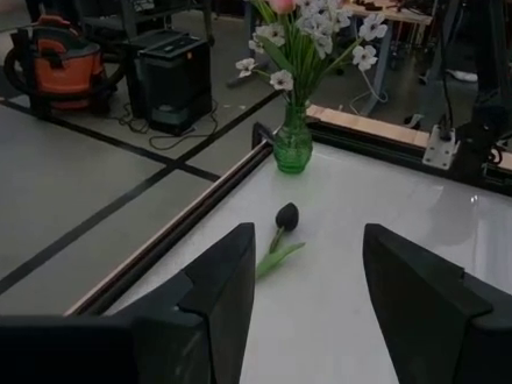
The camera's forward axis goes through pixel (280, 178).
in camera coordinates (x right, y down, z forward), what is the position of the vase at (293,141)? use centimeters.
Answer: 2.6, -6.6, 67.8
